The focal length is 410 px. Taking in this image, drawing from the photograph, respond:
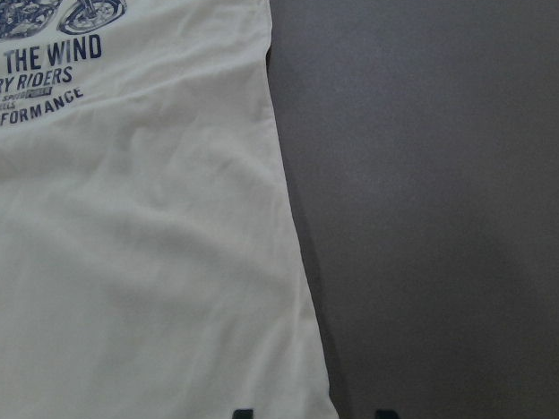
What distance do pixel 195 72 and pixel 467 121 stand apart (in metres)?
0.163

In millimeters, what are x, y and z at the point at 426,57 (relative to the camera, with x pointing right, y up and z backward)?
(87, 90, -244)

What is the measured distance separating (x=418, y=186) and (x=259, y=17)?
0.521 feet

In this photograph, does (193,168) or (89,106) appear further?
(89,106)

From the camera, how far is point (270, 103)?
0.806 ft

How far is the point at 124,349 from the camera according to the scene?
0.198m

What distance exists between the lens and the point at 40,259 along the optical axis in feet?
0.730

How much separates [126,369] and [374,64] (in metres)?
0.214

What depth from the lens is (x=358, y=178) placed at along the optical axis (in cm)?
21.8

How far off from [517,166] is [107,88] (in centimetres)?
24.6

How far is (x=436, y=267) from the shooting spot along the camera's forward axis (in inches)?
7.63

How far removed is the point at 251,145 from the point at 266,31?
88 mm

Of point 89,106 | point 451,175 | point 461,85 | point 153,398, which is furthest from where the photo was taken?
point 89,106

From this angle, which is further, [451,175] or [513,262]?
[451,175]

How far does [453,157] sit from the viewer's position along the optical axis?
21.6cm

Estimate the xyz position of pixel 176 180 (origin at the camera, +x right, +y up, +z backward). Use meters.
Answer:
(-0.058, 0.016, -0.232)

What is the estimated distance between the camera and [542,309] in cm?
18.0

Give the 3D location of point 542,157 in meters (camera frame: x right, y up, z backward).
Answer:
(0.133, 0.026, -0.209)

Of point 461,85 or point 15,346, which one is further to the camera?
point 461,85

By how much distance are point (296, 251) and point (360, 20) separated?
0.524 ft

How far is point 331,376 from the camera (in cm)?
18.1

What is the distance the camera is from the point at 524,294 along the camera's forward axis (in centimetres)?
18.4

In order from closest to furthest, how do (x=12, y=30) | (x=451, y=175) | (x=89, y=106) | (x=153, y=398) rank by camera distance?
(x=153, y=398)
(x=451, y=175)
(x=89, y=106)
(x=12, y=30)
